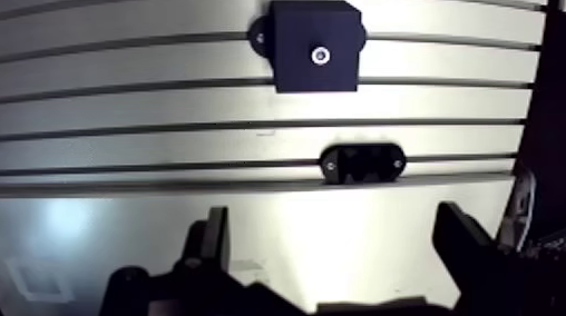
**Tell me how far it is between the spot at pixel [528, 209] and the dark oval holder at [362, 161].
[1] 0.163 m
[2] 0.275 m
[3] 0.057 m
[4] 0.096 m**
[2] 0.275 m

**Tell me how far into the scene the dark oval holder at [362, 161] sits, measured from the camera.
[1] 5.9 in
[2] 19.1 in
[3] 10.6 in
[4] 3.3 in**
[2] 19.1 in

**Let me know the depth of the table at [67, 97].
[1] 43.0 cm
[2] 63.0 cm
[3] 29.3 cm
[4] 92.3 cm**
[1] 43.0 cm

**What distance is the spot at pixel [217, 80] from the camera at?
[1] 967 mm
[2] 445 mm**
[2] 445 mm

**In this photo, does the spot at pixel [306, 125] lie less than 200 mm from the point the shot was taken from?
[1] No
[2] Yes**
[1] No

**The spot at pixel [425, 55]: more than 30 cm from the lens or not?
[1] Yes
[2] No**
[1] Yes

